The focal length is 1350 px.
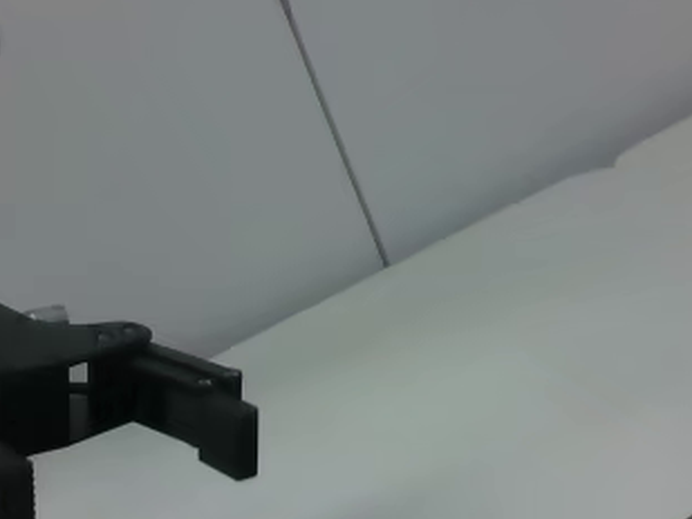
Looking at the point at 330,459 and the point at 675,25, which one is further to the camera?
the point at 675,25

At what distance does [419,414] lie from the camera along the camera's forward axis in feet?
2.217

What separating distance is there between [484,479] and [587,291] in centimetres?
18.6

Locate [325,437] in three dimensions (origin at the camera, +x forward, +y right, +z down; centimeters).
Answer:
(69.5, -1.0, 9.2)

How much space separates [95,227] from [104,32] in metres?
0.121

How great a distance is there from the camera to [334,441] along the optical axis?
0.686 meters

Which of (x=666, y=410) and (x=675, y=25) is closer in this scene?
(x=666, y=410)

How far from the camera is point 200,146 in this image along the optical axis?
868mm

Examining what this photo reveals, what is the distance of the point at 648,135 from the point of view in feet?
3.222

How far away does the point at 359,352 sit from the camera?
79.0 cm

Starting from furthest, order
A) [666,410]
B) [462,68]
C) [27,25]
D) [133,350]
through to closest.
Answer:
[462,68] → [27,25] → [666,410] → [133,350]

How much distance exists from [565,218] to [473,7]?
158 millimetres

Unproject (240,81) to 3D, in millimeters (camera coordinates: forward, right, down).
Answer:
(869, -67, -114)

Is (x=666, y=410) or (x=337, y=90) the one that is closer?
(x=666, y=410)

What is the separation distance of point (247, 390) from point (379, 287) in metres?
0.131

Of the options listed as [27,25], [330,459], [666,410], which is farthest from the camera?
[27,25]

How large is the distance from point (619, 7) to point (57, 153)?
398 millimetres

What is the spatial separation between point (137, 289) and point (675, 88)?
1.334 feet

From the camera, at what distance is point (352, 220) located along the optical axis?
920 mm

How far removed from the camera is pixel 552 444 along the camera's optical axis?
596 millimetres

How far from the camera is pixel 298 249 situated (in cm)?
90.9

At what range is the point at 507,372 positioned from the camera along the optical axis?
0.685 metres

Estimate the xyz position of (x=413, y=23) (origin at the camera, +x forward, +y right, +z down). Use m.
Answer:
(0.904, 0.043, -0.155)
